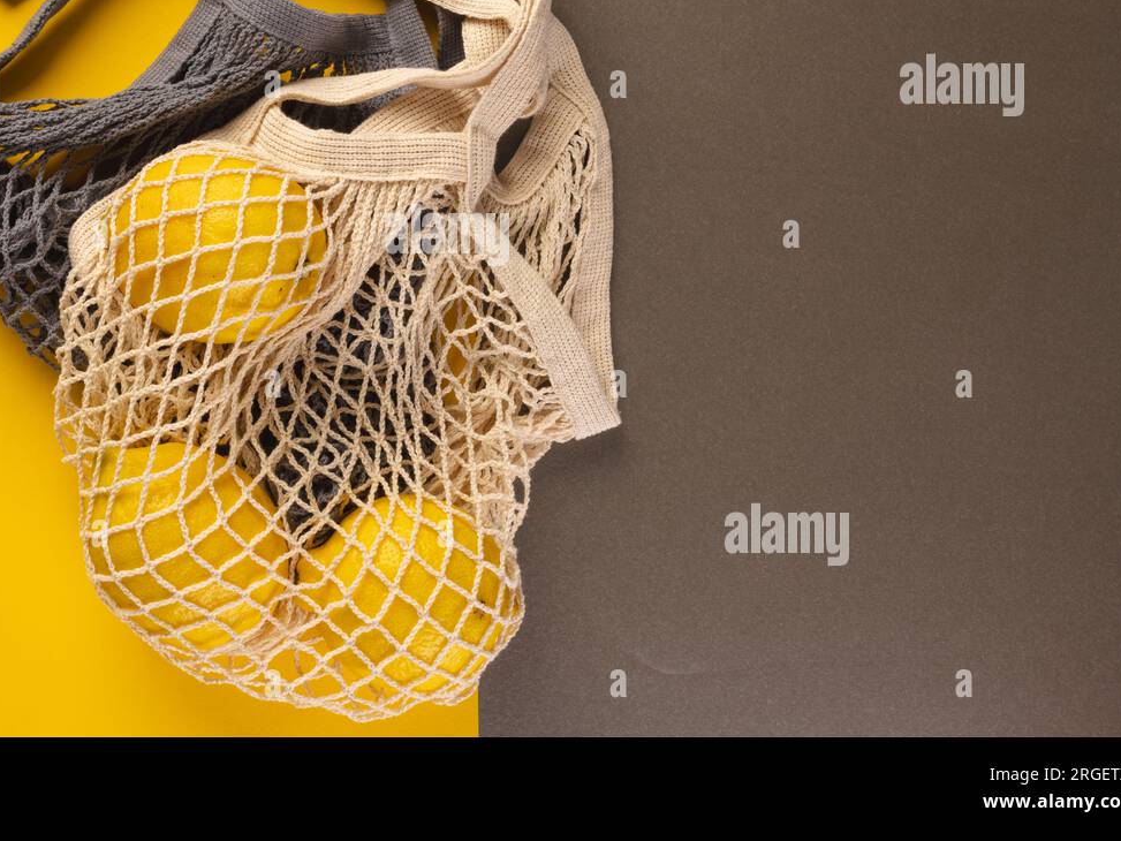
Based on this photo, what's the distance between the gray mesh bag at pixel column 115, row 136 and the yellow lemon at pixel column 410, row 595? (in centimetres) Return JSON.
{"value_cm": 21.5}
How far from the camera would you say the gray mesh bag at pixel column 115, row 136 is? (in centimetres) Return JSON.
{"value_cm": 50.2}
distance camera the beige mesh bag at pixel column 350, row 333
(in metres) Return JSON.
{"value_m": 0.511}
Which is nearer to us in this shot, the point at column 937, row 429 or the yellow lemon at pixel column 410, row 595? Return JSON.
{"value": "yellow lemon at pixel column 410, row 595"}
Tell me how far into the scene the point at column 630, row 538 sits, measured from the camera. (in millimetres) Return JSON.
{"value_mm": 560}
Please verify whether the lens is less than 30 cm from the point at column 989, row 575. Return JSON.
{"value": false}
